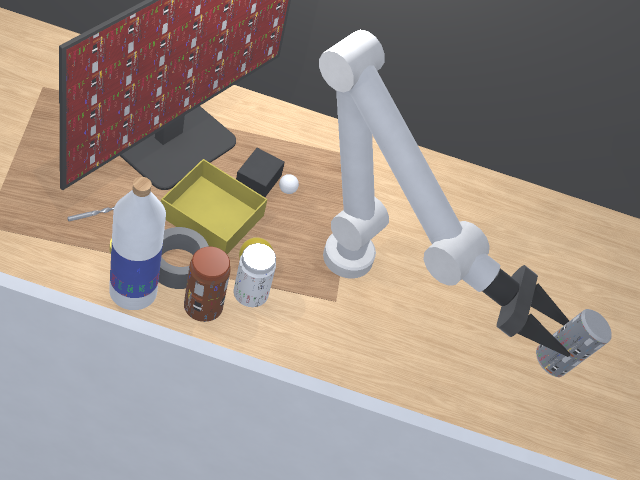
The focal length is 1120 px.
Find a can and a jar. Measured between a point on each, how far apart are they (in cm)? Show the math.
Can: at (575, 342), depth ≈ 186.2 cm
Jar: at (255, 275), depth ≈ 202.0 cm
Gap in the image plane ≈ 55.1 cm
Depth gap = 202.0 - 186.2 = 15.8 cm
Straight-line distance = sqrt(gap in the image plane^2 + depth gap^2) = sqrt(55.1^2 + 15.8^2) = 57.3 cm
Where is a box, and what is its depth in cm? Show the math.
Pixel: (260, 172)
Edges: (246, 161), (276, 181)
Size in the image = sqrt((276 - 246)^2 + (181 - 161)^2) = 36 px
Actual size ≈ 7.2 cm
Depth = focal length * actual size / size in the image = 1120 * 7.2 / 36 = 224.0 cm
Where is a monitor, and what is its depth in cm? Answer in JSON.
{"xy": [159, 84], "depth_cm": 210.6}
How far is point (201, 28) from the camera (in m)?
2.09
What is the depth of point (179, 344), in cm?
148.0
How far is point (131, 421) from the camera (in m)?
1.68
